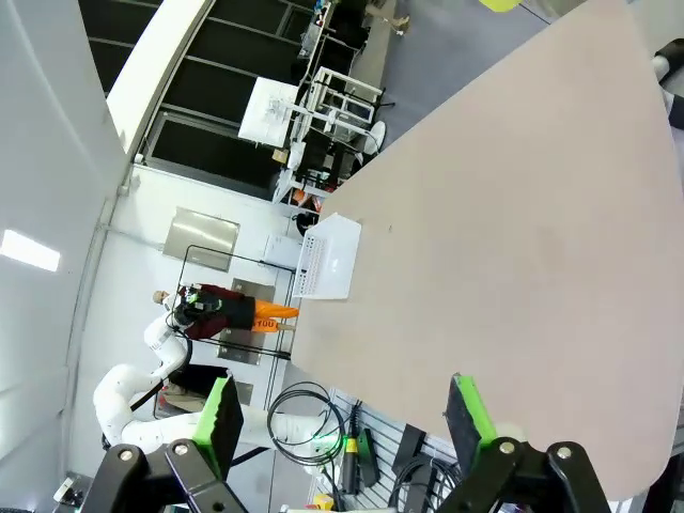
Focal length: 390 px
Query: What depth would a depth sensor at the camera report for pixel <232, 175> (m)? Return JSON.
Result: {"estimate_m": 4.40}
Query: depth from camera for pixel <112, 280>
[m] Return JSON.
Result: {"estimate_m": 3.80}
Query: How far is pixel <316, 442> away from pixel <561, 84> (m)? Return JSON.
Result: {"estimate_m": 1.02}
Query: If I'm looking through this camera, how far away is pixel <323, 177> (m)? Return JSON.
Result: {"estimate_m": 3.31}
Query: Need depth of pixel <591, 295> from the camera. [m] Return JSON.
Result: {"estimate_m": 0.33}
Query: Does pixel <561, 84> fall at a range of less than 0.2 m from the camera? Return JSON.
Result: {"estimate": false}
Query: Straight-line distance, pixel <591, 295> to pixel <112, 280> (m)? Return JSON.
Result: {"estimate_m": 4.46}
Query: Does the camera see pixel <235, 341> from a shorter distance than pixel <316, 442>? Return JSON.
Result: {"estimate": false}
